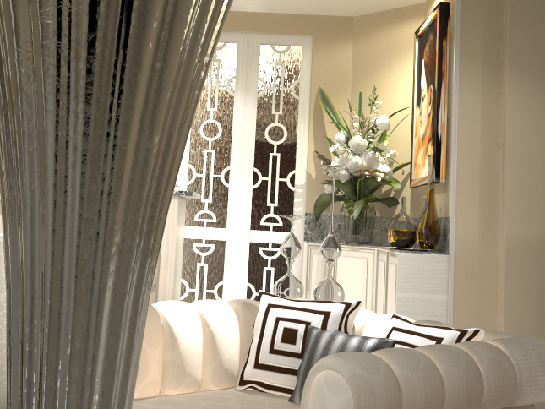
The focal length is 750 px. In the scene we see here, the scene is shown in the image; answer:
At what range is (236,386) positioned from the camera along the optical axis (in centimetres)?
196

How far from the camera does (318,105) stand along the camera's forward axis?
180 inches

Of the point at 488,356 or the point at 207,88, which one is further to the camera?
the point at 207,88

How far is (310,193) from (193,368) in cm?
281

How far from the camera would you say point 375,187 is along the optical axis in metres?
4.17

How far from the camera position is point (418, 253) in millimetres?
3483

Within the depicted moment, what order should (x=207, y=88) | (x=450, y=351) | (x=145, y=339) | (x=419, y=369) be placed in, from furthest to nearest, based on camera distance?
1. (x=207, y=88)
2. (x=145, y=339)
3. (x=450, y=351)
4. (x=419, y=369)

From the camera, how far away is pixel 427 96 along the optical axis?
3855 millimetres

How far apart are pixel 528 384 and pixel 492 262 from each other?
205cm

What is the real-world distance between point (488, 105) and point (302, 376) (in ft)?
7.15

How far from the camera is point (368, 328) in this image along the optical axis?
73.3 inches

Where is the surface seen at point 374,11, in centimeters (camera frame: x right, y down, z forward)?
(62, -116, 447)

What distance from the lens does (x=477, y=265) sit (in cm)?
348

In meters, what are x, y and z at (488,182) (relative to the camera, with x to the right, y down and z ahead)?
(0.99, -0.10, 3.49)

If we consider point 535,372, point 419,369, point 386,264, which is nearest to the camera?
point 419,369

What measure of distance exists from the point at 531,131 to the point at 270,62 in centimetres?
174

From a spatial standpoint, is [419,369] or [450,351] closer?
[419,369]

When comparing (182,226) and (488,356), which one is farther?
(182,226)

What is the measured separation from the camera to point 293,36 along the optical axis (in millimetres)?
4592

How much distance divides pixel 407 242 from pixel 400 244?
32mm

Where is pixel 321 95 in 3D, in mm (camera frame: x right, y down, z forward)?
(299, -667, 4536)

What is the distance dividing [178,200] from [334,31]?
202 centimetres

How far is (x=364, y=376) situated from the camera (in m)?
1.21
